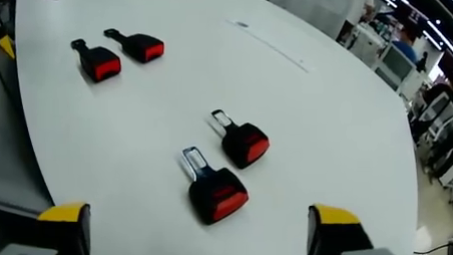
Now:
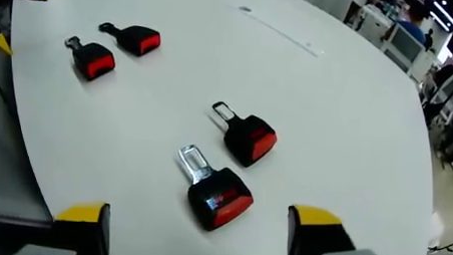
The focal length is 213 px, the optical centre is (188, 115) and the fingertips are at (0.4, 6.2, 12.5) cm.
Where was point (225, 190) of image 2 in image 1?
[223, 188]
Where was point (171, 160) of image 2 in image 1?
[173, 160]
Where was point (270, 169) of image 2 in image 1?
[263, 171]
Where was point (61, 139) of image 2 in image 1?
[67, 135]
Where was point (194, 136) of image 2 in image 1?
[194, 139]
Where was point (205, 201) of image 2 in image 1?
[204, 197]
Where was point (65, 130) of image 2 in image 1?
[71, 127]
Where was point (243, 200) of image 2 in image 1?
[239, 197]
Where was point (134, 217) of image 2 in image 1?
[136, 210]
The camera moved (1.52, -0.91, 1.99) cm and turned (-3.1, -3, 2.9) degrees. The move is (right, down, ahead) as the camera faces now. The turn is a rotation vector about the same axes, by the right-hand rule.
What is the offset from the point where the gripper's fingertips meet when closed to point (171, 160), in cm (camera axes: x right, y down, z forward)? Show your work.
Same point in image 1: (173, 160)
Lens distortion: small
With the camera's turn undone = (173, 160) rotated by (3.1, 3, -2.9) degrees = (186, 148)
Parallax in x = 186 - 171 = 15 px
Pixels from centre = 186 - 188 = -2 px
Depth = (focal length * move right - pixels from centre * move ahead) / parallax = (213 * 1.52 - (-2) * 1.99) / 15 = (323.76 - (-3.98)) / 15 = 327.74 / 15 = 21.8 cm
Right of the camera = (x - centre x) * depth / focal length = (171 - 188) * 21.8 / 213 = -1.7 cm
Down from the camera = (y - centre y) * depth / focal length = (160 - 115) * 21.8 / 213 = 4.6 cm
Offset = (right, down, depth) - fingertips = (-1.7, 4.6, 21.8) - (0.4, 6.2, 12.5) = (-2.1, -1.6, 9.3) cm
Between the fingers? no
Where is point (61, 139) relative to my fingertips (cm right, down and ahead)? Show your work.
Same point in image 1: (67, 135)
Lens distortion: too large to triangulate
Depth by eye ≈ 21.9 cm
Right of the camera ≈ -15.0 cm
Down from the camera ≈ 2.8 cm
Offset = (right, down, depth) - fingertips = (-15.0, 2.8, 21.9) - (0.4, 6.2, 12.5) = (-15.4, -3.4, 9.4) cm
Between the fingers? no
